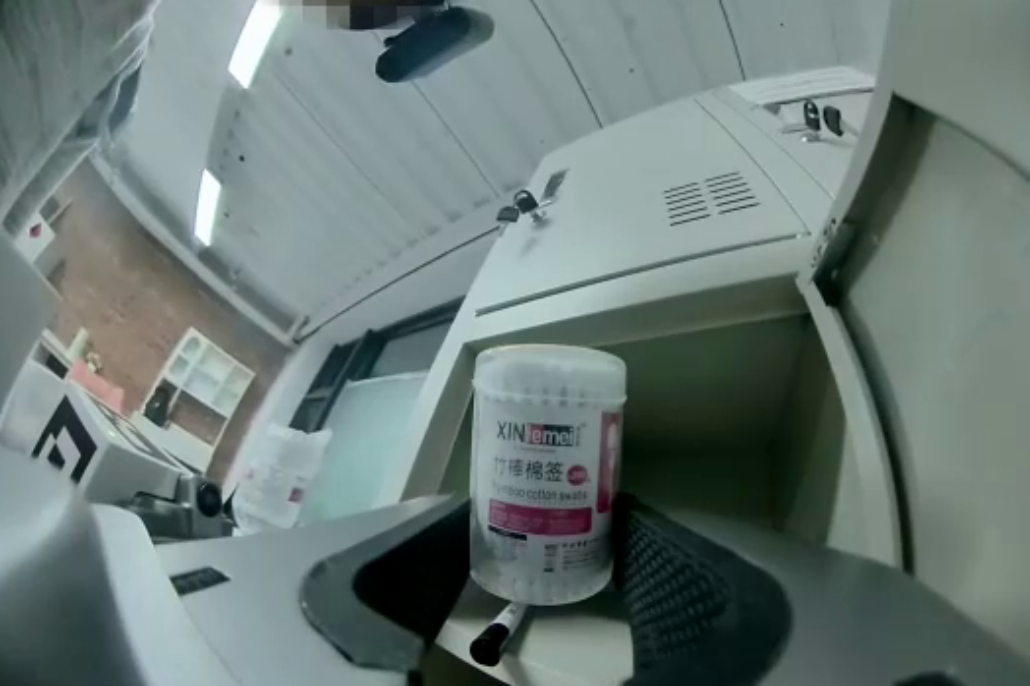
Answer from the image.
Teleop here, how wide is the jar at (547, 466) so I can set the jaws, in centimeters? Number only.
4.5

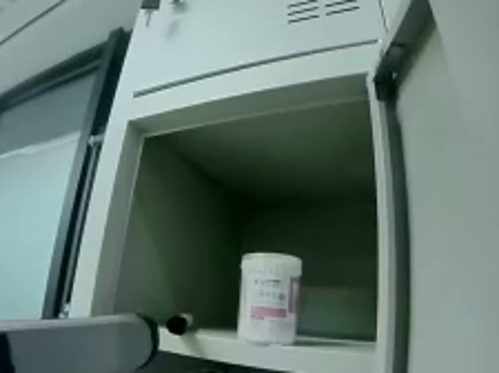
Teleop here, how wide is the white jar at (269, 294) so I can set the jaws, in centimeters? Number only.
5.0

